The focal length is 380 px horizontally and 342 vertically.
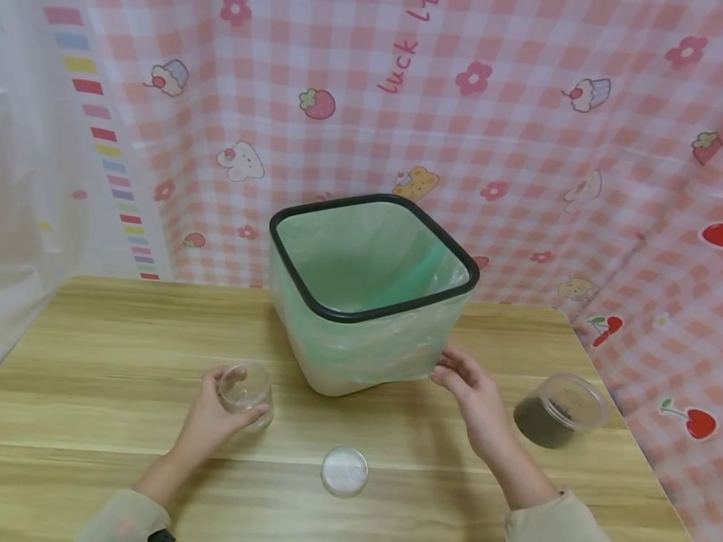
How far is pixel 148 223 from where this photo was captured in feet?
1.993

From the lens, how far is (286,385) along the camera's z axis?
1.921 feet

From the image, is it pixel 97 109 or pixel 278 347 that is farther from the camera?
pixel 278 347

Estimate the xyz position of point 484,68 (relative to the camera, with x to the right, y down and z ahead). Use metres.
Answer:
(0.140, -0.259, 0.448)

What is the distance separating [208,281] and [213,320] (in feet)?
0.339

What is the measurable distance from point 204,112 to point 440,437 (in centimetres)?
60.5

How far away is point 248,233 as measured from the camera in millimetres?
633

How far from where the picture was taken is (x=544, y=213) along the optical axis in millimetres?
607

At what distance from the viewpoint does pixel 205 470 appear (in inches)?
19.90

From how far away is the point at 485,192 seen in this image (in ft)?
1.904

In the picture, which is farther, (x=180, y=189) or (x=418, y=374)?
(x=180, y=189)

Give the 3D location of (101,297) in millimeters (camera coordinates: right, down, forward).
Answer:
(-491, 55, 665)

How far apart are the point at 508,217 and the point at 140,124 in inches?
20.89

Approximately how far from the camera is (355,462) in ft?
1.681

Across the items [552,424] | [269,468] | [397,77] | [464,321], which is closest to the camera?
[397,77]

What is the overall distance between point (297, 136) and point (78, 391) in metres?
0.539

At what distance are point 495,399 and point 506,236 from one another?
0.331 metres

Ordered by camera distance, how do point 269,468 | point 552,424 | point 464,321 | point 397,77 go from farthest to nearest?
point 464,321 > point 552,424 > point 269,468 > point 397,77

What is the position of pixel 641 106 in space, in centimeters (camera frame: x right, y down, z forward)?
(34.0, -22.5, 49.9)

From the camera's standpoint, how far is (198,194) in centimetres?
57.6

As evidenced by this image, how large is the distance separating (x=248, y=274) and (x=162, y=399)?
0.922 feet

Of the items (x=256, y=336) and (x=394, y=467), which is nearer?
(x=394, y=467)

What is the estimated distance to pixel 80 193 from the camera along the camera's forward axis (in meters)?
0.553
